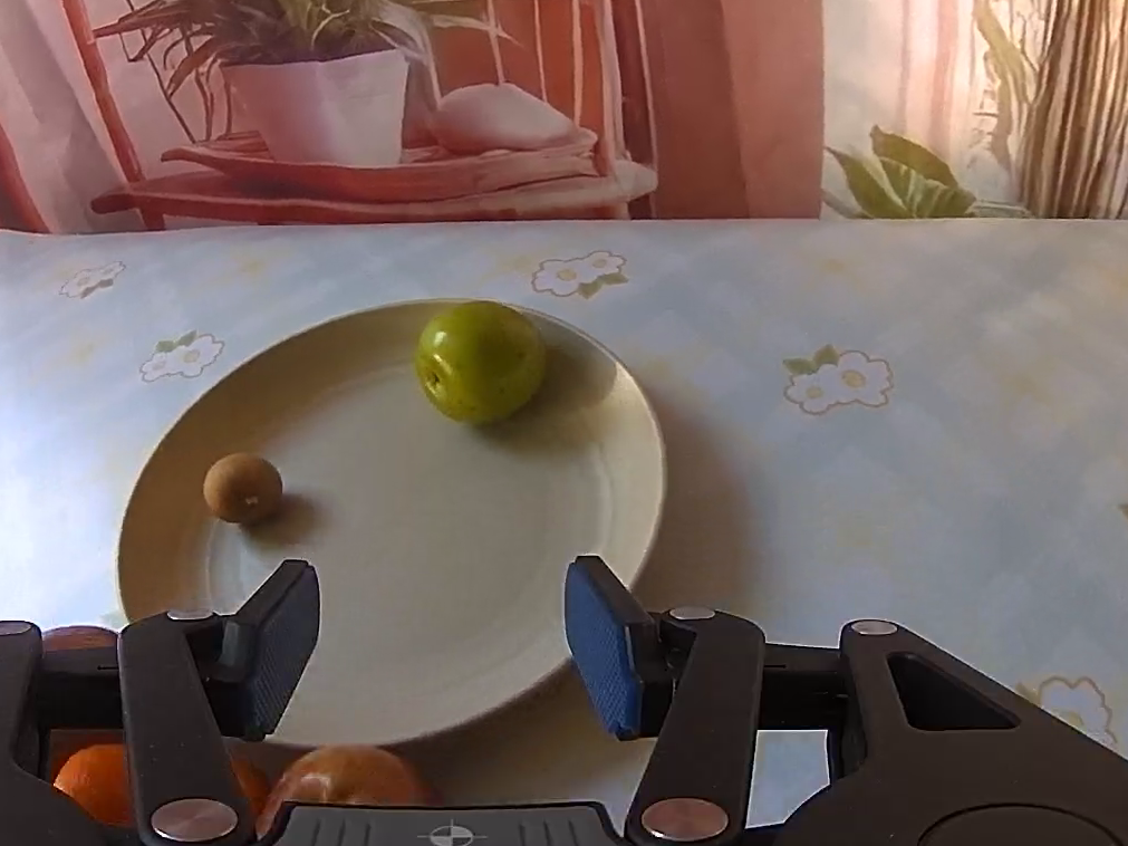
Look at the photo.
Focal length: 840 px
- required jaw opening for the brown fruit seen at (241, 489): 30 mm
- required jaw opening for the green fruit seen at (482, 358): 48 mm
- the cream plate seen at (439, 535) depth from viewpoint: 295 mm
